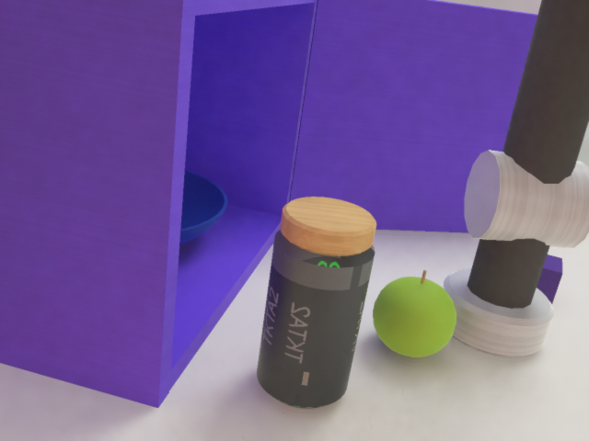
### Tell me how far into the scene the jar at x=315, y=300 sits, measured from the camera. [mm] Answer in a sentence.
The distance from the camera to the jar at x=315, y=300 is 348 millimetres.

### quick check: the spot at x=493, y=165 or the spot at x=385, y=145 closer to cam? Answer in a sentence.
Comparing the spot at x=493, y=165 with the spot at x=385, y=145, the nearer to the camera is the spot at x=493, y=165.

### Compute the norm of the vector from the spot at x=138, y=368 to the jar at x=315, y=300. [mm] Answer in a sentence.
The 3D distance between the spot at x=138, y=368 and the jar at x=315, y=300 comes to 113 millimetres.

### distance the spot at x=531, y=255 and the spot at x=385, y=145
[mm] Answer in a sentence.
The spot at x=531, y=255 and the spot at x=385, y=145 are 219 millimetres apart.

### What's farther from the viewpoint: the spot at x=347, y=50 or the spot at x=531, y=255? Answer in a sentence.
Between the spot at x=531, y=255 and the spot at x=347, y=50, the one that lies farther from the camera is the spot at x=347, y=50.

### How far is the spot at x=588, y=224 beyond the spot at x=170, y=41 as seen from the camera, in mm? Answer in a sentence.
With the spot at x=170, y=41 set to zero depth, the spot at x=588, y=224 sits at 151 millimetres.

